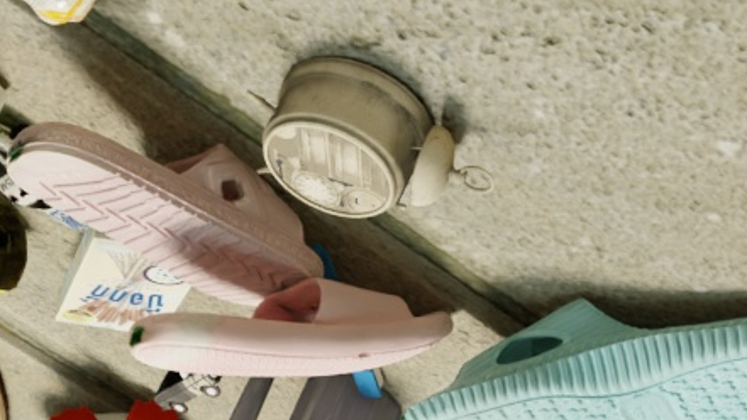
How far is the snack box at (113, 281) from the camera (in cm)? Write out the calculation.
Edges: (73, 259), (187, 295)
Real span across the view ~ 8.6 cm
Span in the image = sqrt((187 - 73)**2 + (295 - 259)**2) = 120 px
Focal length ~ 1550 px
Distance from the camera = focal length * real span / span in the image = 1550 * 8.6 / 120 = 111.1 cm
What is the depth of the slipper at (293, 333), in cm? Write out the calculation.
Edges: (135, 325), (453, 325)
Real span across the view ~ 20.5 cm
Span in the image = 453 - 135 = 318 px
Distance from the camera = focal length * real span / span in the image = 1550 * 20.5 / 318 = 99.9 cm
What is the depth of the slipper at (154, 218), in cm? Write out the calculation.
Edges: (34, 124), (317, 278)
Real span across the view ~ 20.3 cm
Span in the image = sqrt((317 - 34)**2 + (278 - 124)**2) = 322 px
Distance from the camera = focal length * real span / span in the image = 1550 * 20.3 / 322 = 97.7 cm
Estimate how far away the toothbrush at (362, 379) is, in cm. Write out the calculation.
Edges: (323, 246), (374, 398)
Real span across the view ~ 11.2 cm
Span in the image = sqrt((374 - 323)**2 + (398 - 246)**2) = 160 px
Distance from the camera = focal length * real span / span in the image = 1550 * 11.2 / 160 = 108.5 cm
